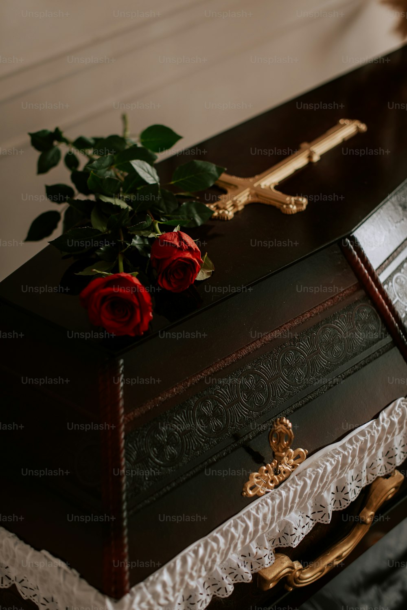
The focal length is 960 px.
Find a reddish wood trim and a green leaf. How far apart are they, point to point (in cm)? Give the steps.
Reddish wood trim: at (114, 480), depth ≈ 88.6 cm
Green leaf: at (196, 175), depth ≈ 107.5 cm
Difference across the image ≈ 31.5 cm
Depth difference = 107.5 − 88.6 = 18.9 cm
Total distance = √(difference across the image² + depth difference²) = √(31.5² + 18.9²) = 36.7 cm
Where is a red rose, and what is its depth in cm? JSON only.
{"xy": [118, 304], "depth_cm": 89.8}
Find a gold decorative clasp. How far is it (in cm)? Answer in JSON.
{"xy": [279, 461], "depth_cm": 98.4}
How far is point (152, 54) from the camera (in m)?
1.46
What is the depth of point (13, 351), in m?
0.97
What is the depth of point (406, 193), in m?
1.16
